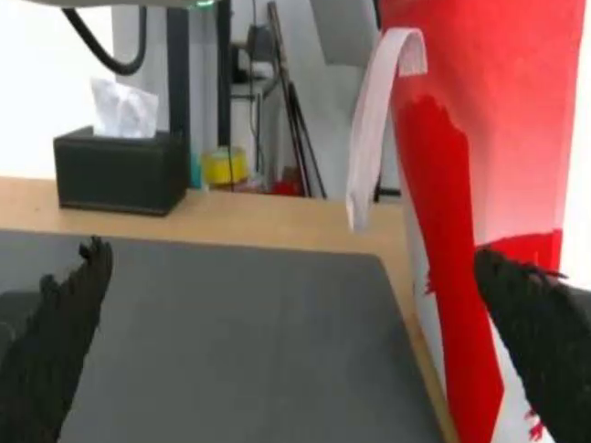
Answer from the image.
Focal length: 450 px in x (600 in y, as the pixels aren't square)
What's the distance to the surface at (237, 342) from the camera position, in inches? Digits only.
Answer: 18.3
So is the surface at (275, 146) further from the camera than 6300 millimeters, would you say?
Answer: no
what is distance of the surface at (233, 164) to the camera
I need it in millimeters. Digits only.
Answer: 1136
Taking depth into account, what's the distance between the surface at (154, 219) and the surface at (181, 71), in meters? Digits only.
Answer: 0.363
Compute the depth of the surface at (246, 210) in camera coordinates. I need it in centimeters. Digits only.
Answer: 80.6
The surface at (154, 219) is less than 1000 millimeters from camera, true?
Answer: yes
